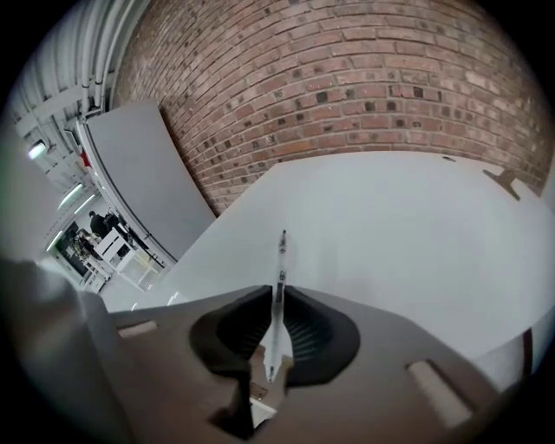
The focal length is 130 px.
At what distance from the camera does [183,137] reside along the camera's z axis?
0.753m

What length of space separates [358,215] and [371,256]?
0.292 feet

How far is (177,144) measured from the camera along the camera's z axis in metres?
0.817

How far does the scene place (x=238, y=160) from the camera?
0.734 m

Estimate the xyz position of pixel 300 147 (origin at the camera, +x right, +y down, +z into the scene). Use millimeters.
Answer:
(108, -341, 557)

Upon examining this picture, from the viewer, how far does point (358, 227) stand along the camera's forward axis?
20.3 cm

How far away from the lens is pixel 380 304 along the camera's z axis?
0.369ft

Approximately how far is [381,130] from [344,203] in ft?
1.416

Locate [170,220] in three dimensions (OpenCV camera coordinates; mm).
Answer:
(-758, -3, 777)

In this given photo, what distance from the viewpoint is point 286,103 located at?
1.455 ft

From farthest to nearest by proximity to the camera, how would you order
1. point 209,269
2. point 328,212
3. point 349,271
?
point 328,212 → point 209,269 → point 349,271

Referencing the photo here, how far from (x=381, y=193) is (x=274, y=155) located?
0.537 m

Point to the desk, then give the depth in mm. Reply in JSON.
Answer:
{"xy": [389, 225], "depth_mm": 183}

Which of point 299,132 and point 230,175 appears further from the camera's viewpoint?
point 230,175

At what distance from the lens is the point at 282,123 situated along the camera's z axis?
51.0 cm

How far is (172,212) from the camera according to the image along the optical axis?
0.787 m

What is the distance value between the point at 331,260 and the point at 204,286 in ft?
0.690

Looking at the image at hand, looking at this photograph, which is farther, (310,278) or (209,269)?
(209,269)

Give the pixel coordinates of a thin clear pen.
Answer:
(282,260)
